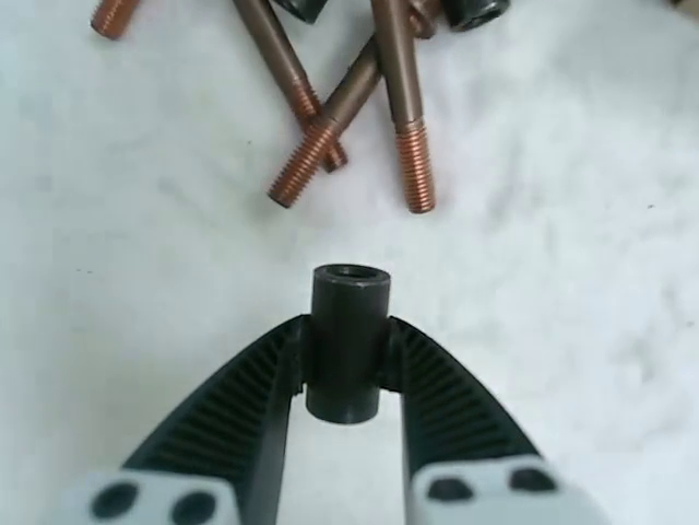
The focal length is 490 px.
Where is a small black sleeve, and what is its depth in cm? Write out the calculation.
Location: (350, 287)
Endpoints: (343, 423), (352, 265)
Apparent size = sqrt((352 - 343)**2 + (423 - 265)**2) = 158 px
True size ~ 4.1 cm
Depth = focal length * true size / apparent size = 490 * 4.1 / 158 = 12.7 cm
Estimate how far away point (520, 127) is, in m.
0.157
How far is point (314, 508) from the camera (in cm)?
18.6
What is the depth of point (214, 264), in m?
0.174
